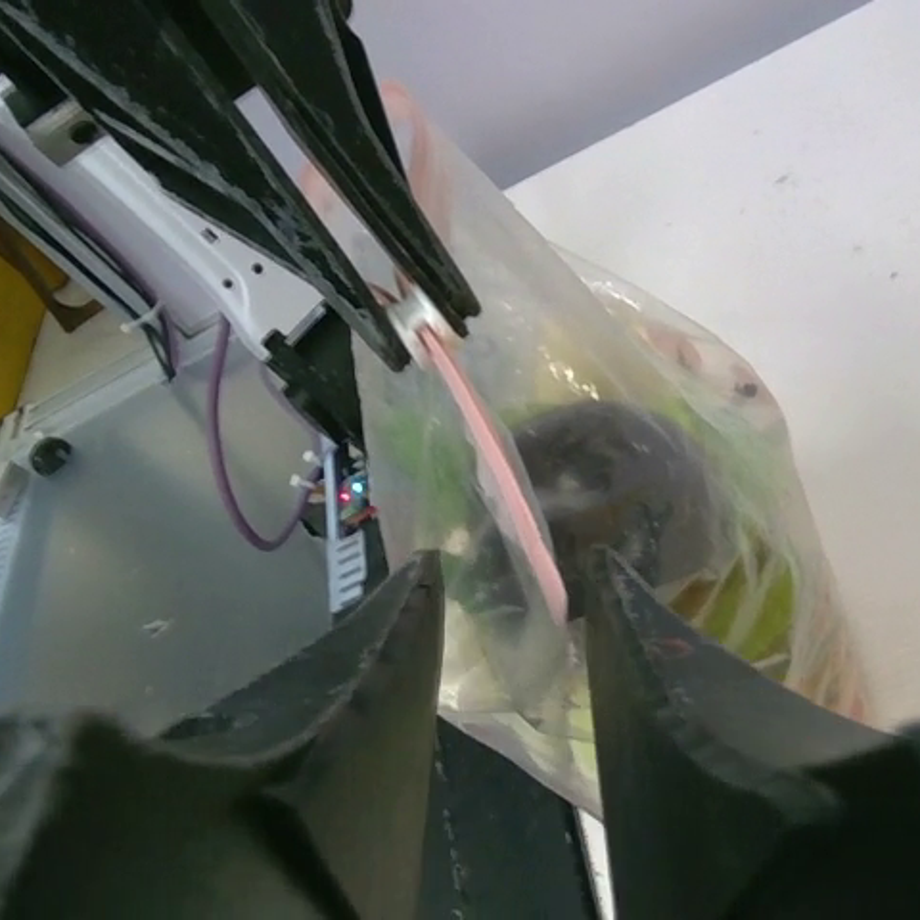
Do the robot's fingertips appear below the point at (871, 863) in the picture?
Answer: No.
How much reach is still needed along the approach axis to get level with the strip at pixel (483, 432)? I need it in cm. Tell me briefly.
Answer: Approximately 1.9 cm.
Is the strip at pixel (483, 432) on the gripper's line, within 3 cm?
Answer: Yes.
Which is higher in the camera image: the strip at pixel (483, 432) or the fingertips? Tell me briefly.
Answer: The strip at pixel (483, 432) is higher in the camera image.
